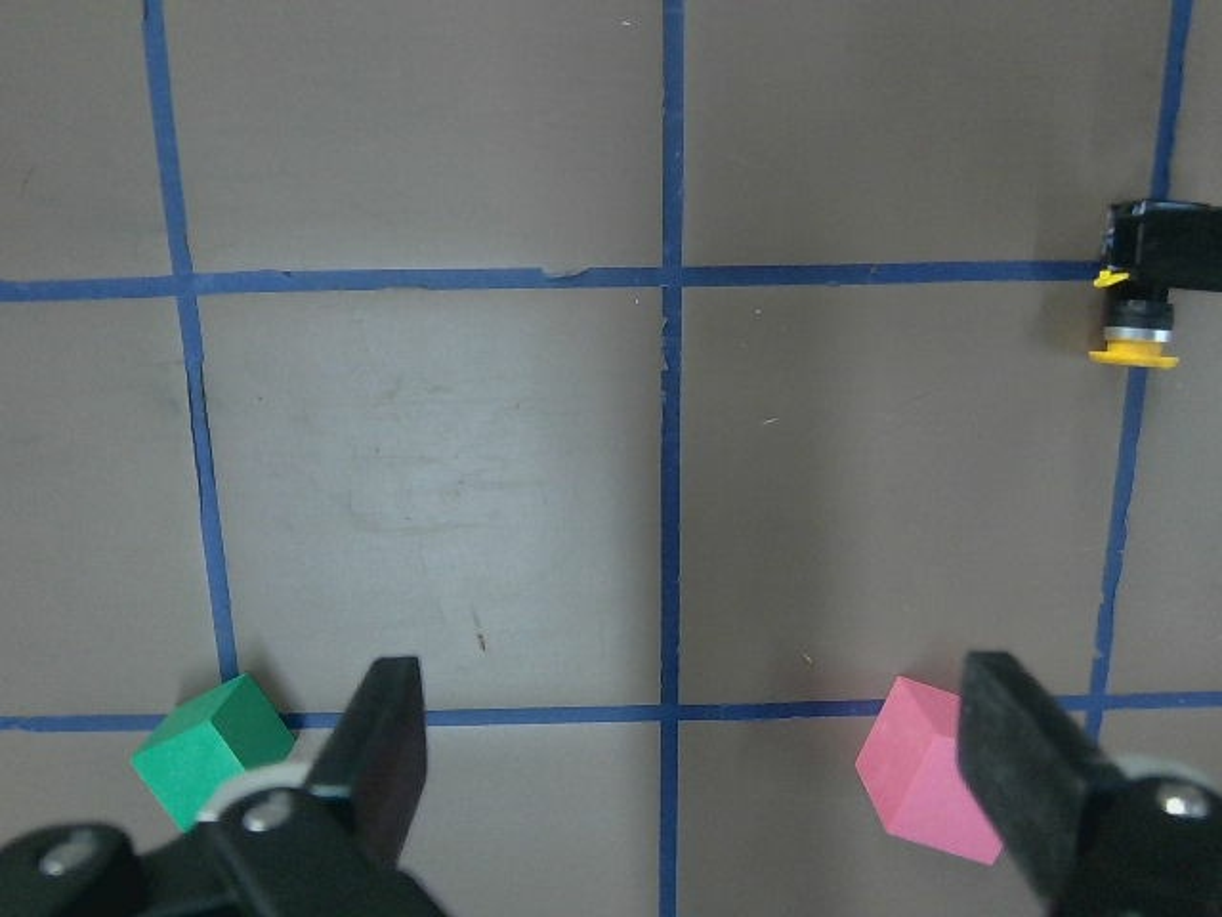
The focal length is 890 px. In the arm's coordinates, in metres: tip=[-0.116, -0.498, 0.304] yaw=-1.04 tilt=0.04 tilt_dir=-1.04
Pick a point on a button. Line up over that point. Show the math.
Button: pixel (1144, 304)
Spot straight below the gripper: (639, 410)
Error right in the picture ≈ 0.237 m
Error up in the picture ≈ 0.050 m
Picture right, in the arm's axes = (cos(yaw), sin(yaw)) = (cos(-1.04), sin(-1.04)) = (0.506, -0.862)
Picture up, in the arm's axes = (-sin(yaw), cos(yaw)) = (0.862, 0.506)
Move = error right × picture right + error up × picture up = 0.237 × (0.506, -0.862) + 0.050 × (0.862, 0.506) = (0.163, -0.179) m
Goal = tip + move = (-0.116, -0.498) + (0.163, -0.179) = (0.047, -0.677) m
Length of the move = √(0.163² + (-0.179)²) = 0.242 m
Lined up before the move (within 0.02 m)? 0.242 ≥ 0.02, so no
